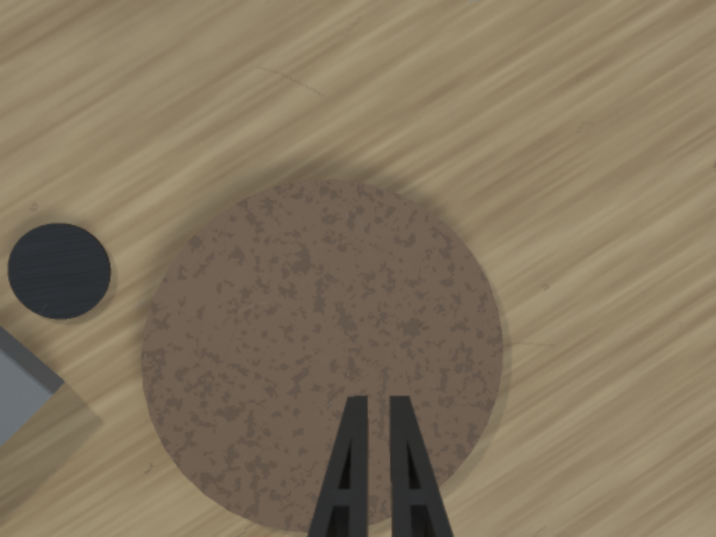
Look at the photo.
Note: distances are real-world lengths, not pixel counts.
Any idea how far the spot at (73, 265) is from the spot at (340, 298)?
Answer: ~7.1 centimeters
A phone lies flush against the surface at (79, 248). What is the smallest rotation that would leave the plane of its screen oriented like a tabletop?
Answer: ~0°
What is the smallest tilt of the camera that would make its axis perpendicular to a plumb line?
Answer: ~79°
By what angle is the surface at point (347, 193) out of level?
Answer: ~0°
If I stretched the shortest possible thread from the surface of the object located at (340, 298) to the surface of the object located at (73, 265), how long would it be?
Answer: ~1.2 centimeters
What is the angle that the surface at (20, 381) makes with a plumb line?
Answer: ~89°
